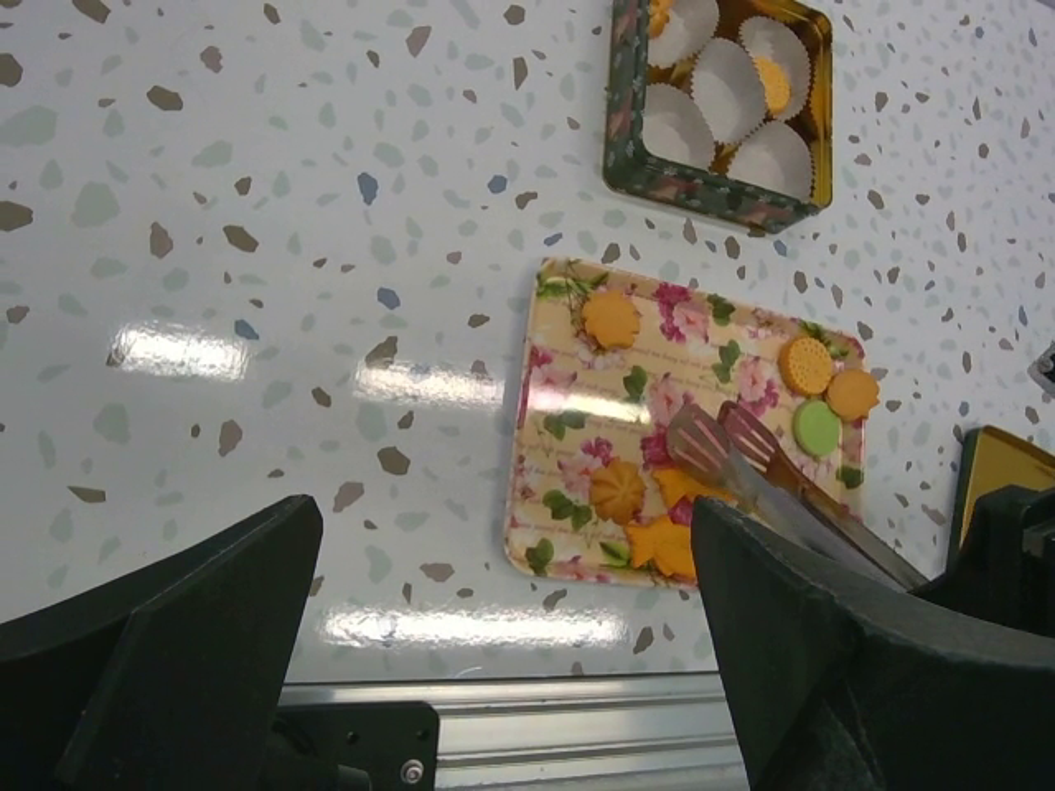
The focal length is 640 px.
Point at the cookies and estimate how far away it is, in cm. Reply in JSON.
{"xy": [610, 318], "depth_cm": 44.2}
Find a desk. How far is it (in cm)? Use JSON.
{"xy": [248, 198], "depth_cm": 38.3}
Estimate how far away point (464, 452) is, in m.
0.411
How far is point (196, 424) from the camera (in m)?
0.358
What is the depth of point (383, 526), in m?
0.388
